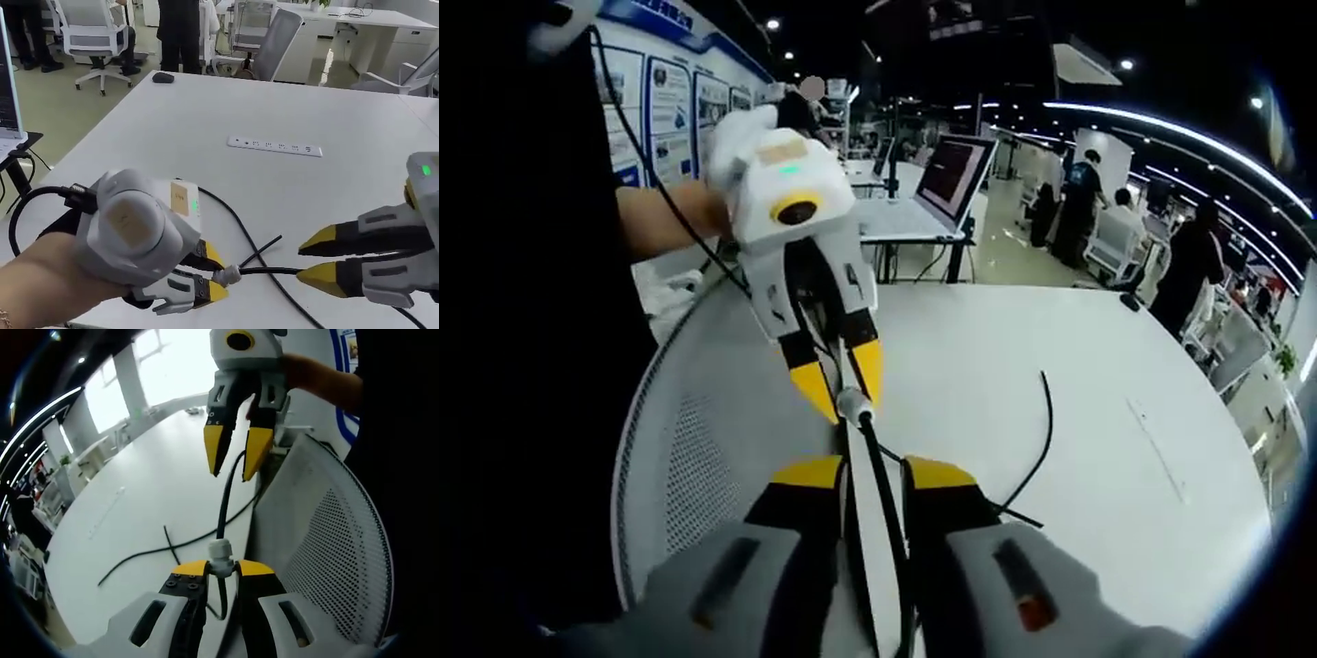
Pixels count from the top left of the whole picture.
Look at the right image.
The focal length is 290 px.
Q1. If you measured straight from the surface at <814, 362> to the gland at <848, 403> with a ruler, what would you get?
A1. ~3.6cm

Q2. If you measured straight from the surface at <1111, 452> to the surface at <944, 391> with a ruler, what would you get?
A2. ~33.4cm

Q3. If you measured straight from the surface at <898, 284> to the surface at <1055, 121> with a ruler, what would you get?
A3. ~526.5cm

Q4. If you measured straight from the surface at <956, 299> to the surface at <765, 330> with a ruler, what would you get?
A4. ~57.8cm

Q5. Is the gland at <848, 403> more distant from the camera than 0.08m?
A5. yes

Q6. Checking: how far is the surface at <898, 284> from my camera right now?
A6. ~72.6cm

